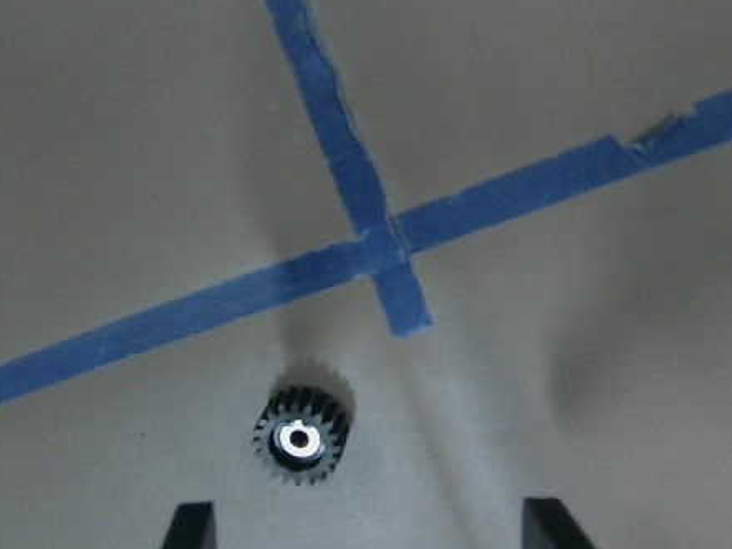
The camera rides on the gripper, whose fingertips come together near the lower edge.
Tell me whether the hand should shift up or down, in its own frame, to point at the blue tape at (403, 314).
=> Up
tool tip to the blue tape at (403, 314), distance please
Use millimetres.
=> 51mm
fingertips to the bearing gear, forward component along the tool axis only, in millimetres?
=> 30mm
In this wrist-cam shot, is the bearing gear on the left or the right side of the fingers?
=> Left
